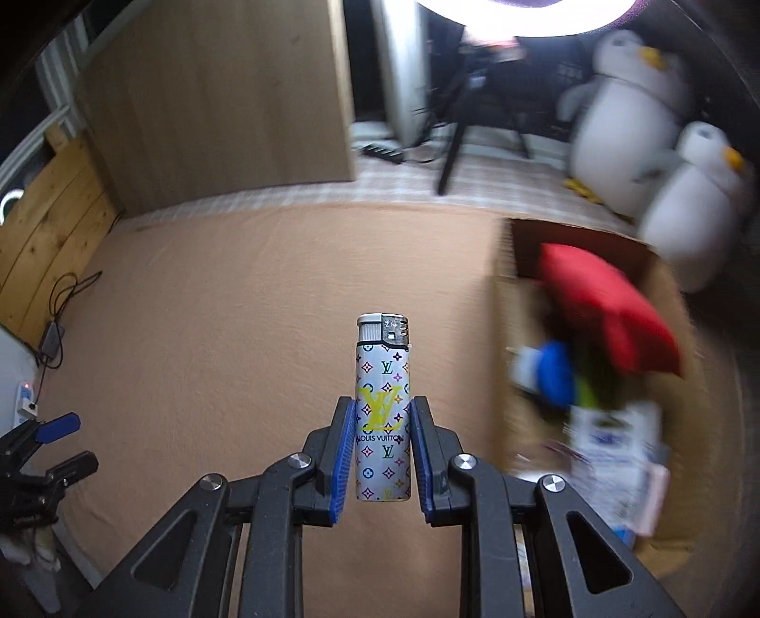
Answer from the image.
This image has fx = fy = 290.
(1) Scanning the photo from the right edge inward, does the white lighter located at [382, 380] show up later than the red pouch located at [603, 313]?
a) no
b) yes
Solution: b
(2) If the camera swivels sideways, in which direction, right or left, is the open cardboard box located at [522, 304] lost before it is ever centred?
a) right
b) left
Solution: b
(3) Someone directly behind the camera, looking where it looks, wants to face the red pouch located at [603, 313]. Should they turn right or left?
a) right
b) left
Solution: a
